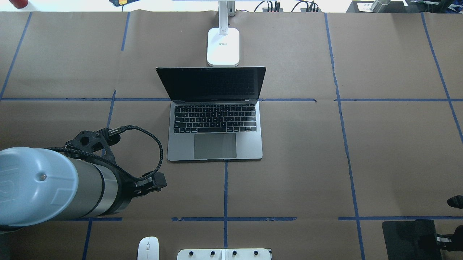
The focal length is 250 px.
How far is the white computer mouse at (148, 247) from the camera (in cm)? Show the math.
Endpoints: (137, 247), (159, 247)
True size ≈ 5.9 cm
Size in pixels = 159 - 137 = 22 px
Distance = focal length * true size / size in pixels = 250 * 5.9 / 22 = 67.0 cm
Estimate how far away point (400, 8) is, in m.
1.11
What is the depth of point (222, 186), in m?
0.79
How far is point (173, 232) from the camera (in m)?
0.74
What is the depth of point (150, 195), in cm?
78.0
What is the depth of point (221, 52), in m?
0.94
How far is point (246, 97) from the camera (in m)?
0.89
